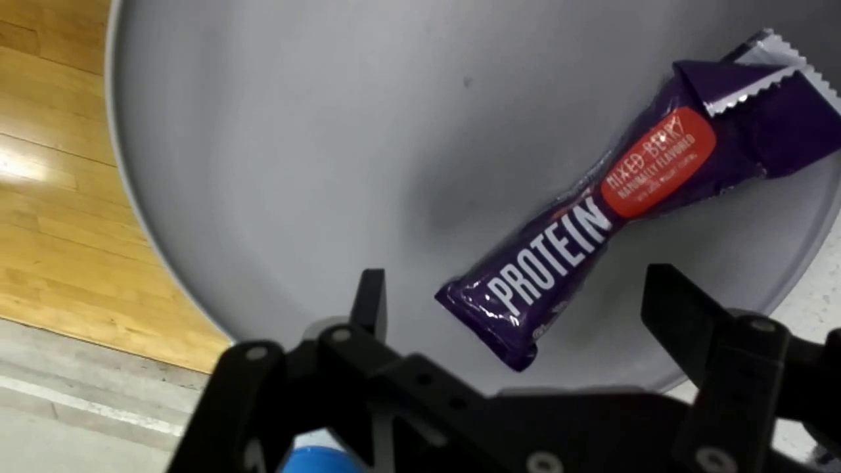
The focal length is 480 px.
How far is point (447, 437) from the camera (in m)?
0.079
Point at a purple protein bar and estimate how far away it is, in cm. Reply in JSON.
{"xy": [737, 123], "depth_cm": 14.1}
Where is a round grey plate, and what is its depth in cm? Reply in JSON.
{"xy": [349, 133], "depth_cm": 18.6}
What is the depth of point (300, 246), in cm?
21.8
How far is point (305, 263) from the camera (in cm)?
22.2
